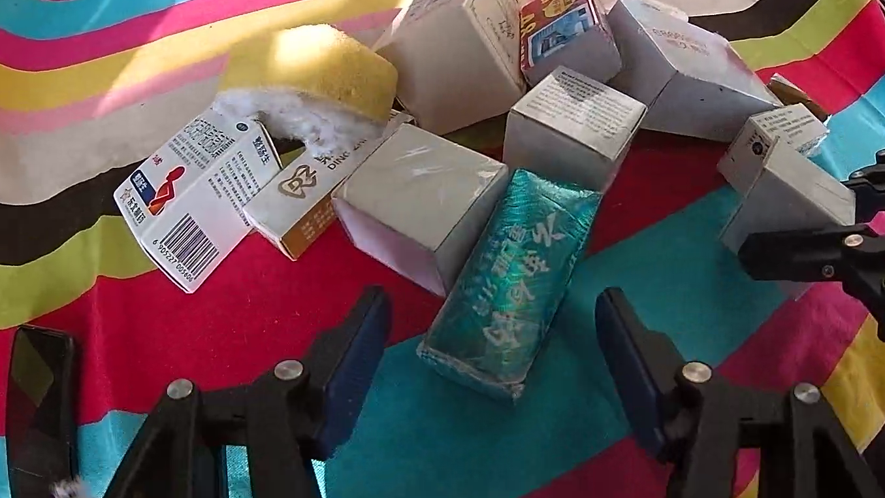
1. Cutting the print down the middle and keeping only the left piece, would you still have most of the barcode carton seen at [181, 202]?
Yes
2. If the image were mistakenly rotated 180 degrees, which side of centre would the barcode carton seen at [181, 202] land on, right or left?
Right
